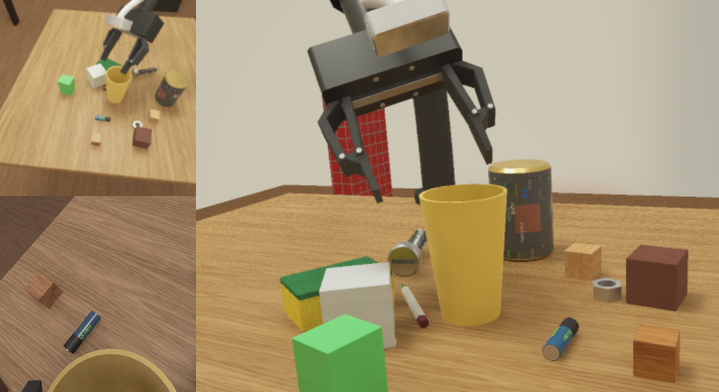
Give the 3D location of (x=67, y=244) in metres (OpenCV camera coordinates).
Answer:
(-0.044, -0.071, 0.340)

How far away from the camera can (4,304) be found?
12.72 inches

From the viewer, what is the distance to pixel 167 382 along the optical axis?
121 millimetres

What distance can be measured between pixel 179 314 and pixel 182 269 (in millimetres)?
56

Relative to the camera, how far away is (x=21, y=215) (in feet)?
6.051

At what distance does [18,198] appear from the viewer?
76.80 inches

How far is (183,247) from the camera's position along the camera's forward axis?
0.285 metres

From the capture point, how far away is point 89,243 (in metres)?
0.330

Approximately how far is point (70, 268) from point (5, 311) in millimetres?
104

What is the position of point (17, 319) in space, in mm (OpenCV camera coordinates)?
(-103, 33, 306)

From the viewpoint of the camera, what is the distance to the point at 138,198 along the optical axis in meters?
0.342

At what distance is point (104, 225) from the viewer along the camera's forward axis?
33.7cm

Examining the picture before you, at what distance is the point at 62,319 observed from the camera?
287mm

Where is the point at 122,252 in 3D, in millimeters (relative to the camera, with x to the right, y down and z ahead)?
(32, -53, 307)
